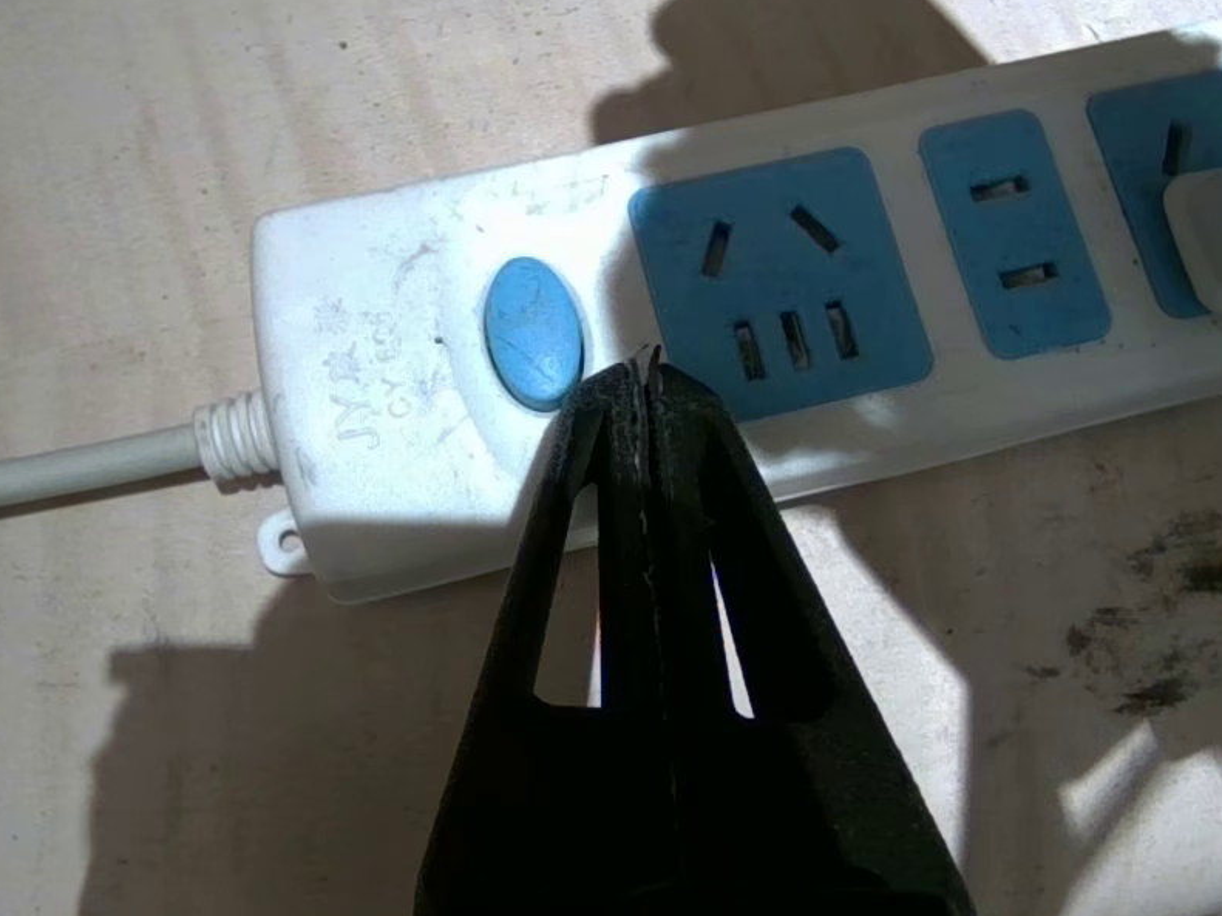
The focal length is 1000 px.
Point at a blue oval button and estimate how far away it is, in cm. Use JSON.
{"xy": [533, 332], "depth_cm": 14.2}
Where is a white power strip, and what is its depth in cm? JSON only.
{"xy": [397, 377], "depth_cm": 14.3}
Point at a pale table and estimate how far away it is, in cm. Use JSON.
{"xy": [27, 178], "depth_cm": 17.4}
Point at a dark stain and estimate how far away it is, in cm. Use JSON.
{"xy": [1201, 578], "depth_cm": 17.0}
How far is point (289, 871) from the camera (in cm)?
15.6
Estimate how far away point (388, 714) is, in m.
0.16
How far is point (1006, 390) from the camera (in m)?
0.14
